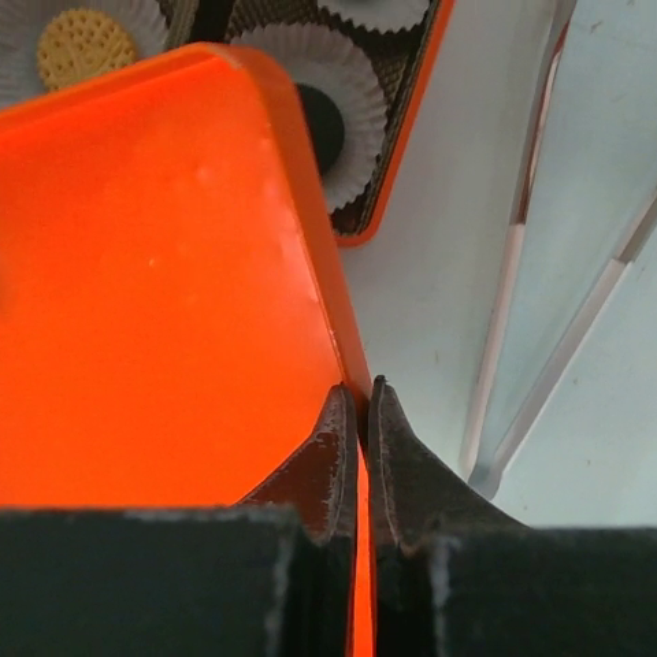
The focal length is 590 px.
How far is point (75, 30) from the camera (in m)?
0.28
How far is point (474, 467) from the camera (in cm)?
32.6
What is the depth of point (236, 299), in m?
0.16
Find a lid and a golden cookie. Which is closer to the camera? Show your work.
Lid: pixel (81, 245), depth ≈ 17.1 cm
Golden cookie: pixel (85, 48), depth ≈ 28.0 cm
Comparison: 17.1 < 28.0
Closer to the camera: lid
